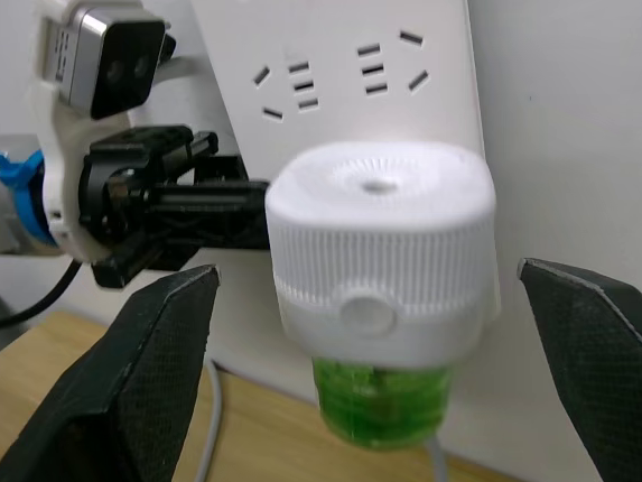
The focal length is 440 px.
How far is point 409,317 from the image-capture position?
3.89 inches

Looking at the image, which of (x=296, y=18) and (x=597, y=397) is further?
(x=296, y=18)

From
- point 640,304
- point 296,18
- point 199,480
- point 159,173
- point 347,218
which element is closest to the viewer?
point 640,304

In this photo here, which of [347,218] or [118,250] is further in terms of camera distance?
[118,250]

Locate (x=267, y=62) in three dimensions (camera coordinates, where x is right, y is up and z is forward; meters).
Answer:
(-0.019, 0.062, 0.150)

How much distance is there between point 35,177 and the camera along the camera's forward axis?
19.1 centimetres

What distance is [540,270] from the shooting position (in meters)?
0.092

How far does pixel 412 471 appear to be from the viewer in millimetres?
309

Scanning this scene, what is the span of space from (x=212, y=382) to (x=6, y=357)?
0.294 meters

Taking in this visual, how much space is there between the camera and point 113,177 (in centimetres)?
17.3

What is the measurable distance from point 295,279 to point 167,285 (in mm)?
32

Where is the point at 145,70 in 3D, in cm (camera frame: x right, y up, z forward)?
(-7.1, 6.9, 17.5)

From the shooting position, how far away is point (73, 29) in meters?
0.150

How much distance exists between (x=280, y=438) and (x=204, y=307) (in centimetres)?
29.7

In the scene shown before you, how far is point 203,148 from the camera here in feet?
0.682

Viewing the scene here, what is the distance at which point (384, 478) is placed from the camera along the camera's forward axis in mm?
310

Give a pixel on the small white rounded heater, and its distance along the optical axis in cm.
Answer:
(382, 256), 9.5 cm

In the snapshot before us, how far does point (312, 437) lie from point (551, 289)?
0.304 m
